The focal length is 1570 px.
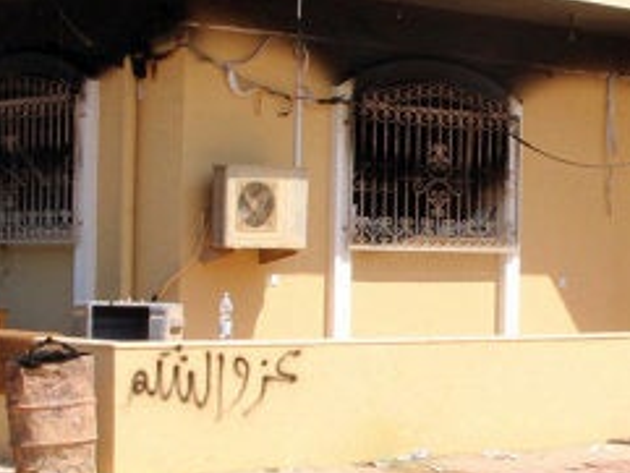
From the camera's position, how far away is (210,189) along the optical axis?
41.9 feet

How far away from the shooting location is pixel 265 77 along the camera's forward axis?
13.1 metres

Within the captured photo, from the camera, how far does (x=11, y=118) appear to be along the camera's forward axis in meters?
14.3

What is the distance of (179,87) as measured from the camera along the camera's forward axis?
501 inches

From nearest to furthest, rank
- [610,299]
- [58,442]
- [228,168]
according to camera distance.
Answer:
[58,442], [228,168], [610,299]

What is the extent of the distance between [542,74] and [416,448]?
4182mm

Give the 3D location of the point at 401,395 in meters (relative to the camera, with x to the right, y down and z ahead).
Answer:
(0.65, 1.20, 11.83)

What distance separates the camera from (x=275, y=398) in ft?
37.1

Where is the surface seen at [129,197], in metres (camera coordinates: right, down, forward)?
(-1.52, -0.32, 13.14)

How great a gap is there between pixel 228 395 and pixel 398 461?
1485mm

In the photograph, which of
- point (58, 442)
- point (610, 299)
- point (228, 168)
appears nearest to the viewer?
point (58, 442)

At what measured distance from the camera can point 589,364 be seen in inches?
501

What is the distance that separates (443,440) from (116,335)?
8.50 ft

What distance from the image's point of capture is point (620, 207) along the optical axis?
48.7ft

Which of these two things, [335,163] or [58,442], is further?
[335,163]

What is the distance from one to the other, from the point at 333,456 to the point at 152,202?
2784mm

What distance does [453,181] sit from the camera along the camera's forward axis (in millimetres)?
13876

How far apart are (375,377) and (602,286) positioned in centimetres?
388

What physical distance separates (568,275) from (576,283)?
122mm

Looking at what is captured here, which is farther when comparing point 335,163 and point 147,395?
point 335,163

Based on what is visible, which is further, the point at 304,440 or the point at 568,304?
the point at 568,304

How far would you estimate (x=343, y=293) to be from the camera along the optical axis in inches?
529

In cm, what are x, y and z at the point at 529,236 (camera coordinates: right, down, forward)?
(197, 0, 1434)
